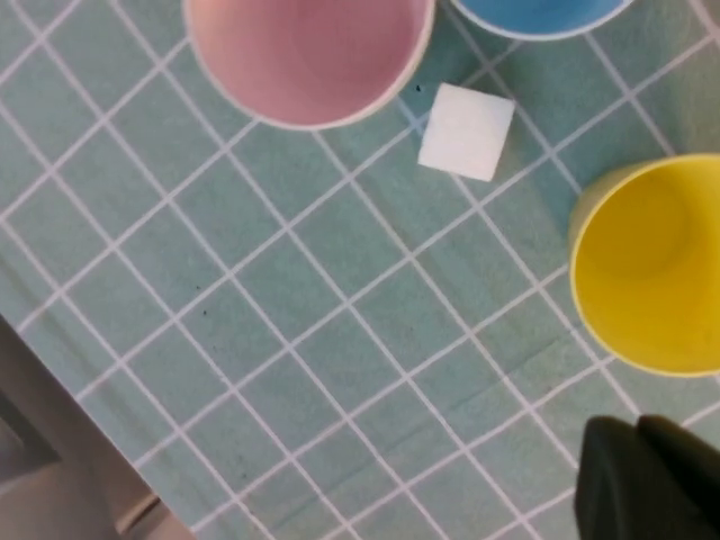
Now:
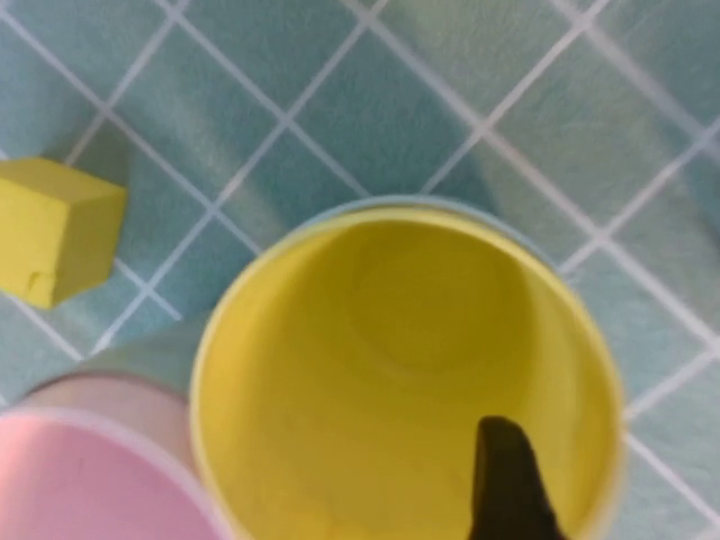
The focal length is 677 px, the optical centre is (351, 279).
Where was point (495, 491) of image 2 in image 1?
on the gripper
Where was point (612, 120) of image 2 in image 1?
out of view
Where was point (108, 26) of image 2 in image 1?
out of view
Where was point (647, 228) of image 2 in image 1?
out of view
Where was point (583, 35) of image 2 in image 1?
out of view
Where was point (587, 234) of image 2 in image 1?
out of view
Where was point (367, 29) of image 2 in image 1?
out of view
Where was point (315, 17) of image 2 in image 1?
out of view
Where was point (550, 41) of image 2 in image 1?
out of view
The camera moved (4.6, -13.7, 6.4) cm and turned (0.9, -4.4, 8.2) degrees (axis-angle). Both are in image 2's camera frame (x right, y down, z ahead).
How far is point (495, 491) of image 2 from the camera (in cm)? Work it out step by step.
In image 1: it moves with the camera, so can't triangulate
Depth by eye ≈ 8.7 cm
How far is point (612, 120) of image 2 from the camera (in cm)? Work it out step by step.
In image 1: out of view, so can't triangulate
Depth by eye ≈ 19.7 cm
